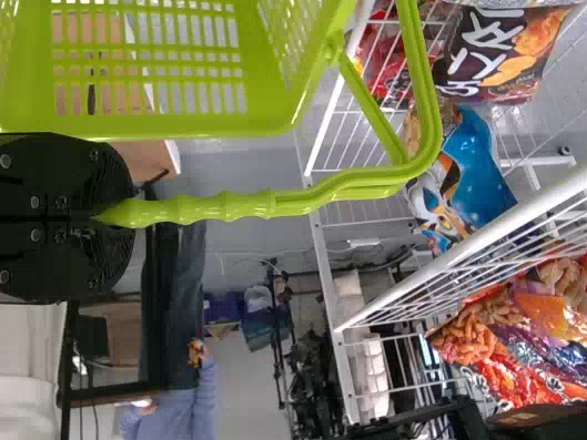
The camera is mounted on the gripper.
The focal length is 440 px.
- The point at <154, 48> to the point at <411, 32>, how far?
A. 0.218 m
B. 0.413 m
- A
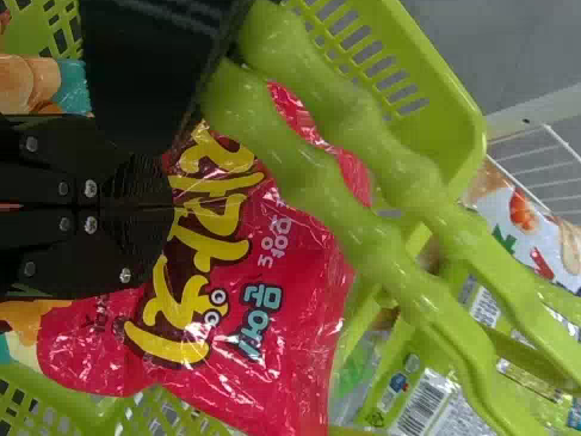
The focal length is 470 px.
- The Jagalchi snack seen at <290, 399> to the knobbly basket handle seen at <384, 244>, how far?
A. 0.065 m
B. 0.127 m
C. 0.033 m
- B
